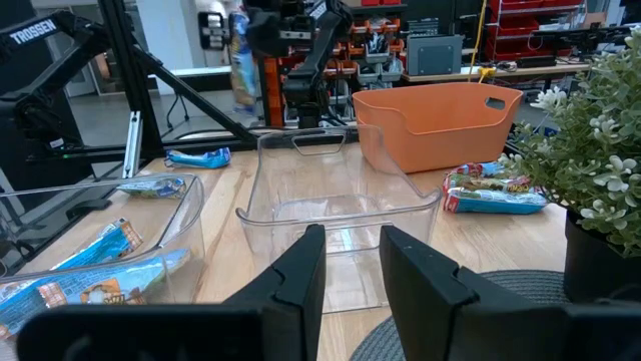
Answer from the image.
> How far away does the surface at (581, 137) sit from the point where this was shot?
It's 22.6 cm away.
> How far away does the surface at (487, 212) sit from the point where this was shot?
It's 43.1 cm away.
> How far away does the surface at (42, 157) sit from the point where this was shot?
It's 70.4 cm away.
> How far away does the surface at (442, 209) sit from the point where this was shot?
It's 44.8 cm away.
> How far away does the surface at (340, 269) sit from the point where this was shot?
It's 27.2 cm away.
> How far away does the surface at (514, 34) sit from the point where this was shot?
It's 390.2 cm away.
